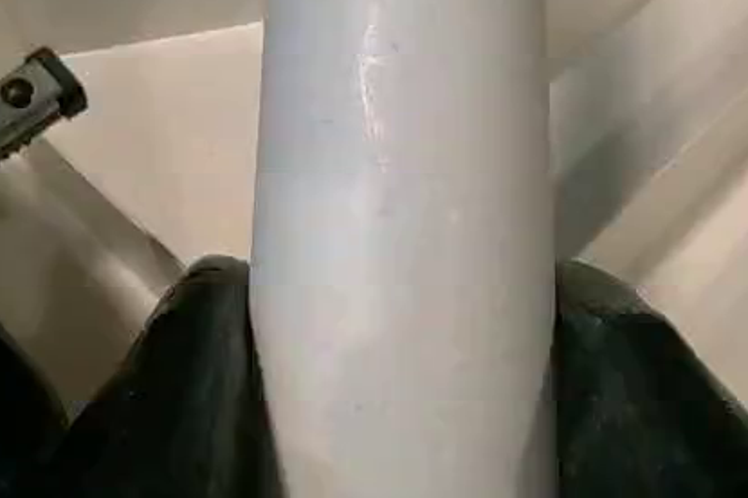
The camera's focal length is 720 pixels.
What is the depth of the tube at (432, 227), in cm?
9.7
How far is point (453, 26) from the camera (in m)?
0.094
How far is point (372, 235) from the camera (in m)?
0.089
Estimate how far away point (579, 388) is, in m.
0.088
